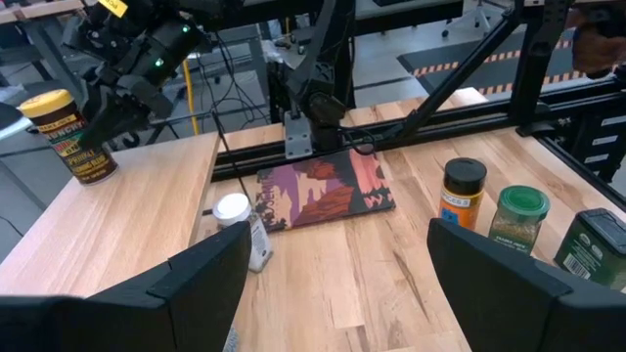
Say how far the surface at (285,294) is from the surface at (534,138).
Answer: Roughly 50.3 cm in a straight line.
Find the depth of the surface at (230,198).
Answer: That's 39.1 cm.
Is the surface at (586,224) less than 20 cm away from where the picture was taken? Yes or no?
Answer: no
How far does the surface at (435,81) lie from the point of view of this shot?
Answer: Around 245.1 cm.
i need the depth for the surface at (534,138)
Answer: The depth is 55.5 cm.
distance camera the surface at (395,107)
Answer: Estimated at 71.8 cm.
